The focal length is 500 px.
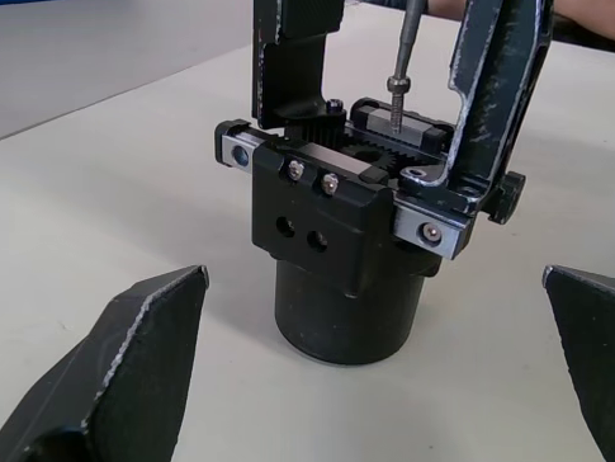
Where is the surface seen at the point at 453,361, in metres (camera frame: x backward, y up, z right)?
(-0.156, -0.042, 0.047)

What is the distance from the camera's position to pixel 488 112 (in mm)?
102

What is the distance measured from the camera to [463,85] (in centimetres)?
10.1

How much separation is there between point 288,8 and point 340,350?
0.09 metres

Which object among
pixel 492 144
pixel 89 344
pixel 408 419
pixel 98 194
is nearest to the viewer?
pixel 89 344

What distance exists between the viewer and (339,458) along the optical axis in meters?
0.12

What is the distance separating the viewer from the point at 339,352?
14.9cm

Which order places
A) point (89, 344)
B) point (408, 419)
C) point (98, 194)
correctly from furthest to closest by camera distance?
point (98, 194) → point (408, 419) → point (89, 344)

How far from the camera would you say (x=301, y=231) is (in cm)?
12.4

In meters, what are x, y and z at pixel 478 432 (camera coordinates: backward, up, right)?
(-0.133, -0.056, 0.047)

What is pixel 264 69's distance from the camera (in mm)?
128

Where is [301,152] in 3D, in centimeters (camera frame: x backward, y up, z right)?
(-12.2, 1.9, -0.1)

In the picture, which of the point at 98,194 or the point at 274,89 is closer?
the point at 274,89

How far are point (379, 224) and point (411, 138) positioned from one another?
39 mm

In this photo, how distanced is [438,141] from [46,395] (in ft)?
0.36

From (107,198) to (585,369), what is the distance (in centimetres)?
19.1

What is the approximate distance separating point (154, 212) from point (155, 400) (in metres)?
0.14

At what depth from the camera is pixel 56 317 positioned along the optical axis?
16.0cm

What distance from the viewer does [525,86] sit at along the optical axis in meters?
0.10

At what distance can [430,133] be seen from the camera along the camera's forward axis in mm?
138

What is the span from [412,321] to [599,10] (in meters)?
0.97

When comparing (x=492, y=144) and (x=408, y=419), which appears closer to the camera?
(x=492, y=144)
